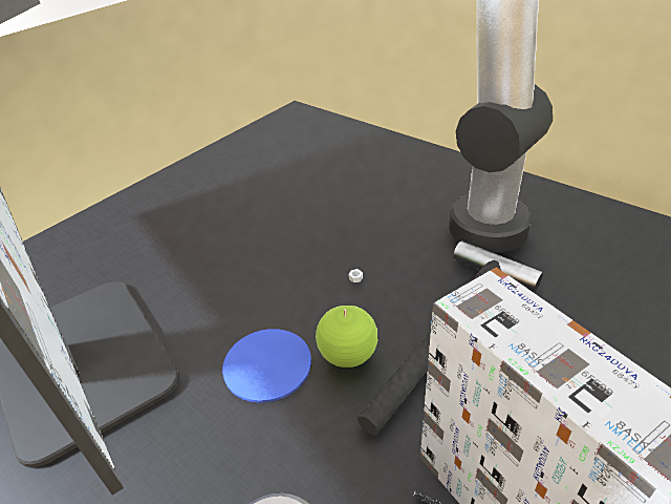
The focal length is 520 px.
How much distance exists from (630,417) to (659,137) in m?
2.389

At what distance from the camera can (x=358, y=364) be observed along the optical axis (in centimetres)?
55.8

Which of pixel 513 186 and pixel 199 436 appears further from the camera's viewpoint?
pixel 513 186

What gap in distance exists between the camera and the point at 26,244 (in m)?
0.792

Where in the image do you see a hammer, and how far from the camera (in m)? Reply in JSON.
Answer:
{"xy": [419, 356], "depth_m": 0.552}

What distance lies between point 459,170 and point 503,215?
0.668 feet

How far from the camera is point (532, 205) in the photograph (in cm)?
79.0

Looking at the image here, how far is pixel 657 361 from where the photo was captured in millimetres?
559

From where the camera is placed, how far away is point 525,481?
1.148ft

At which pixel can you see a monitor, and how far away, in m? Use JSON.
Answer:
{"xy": [98, 351], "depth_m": 0.605}

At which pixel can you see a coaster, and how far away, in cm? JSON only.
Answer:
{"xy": [266, 365], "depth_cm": 58.1}

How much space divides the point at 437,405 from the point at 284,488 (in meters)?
0.170

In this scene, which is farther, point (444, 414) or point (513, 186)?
point (513, 186)

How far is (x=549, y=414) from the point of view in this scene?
0.299 m

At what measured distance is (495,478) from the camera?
38.4cm

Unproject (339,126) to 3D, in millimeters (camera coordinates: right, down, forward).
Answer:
(7, -248, 1031)

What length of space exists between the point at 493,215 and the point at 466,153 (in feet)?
0.324

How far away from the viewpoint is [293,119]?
1069 millimetres

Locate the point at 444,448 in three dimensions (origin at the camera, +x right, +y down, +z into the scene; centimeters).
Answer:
(9.1, 16.6, 43.9)

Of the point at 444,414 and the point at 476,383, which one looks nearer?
the point at 476,383
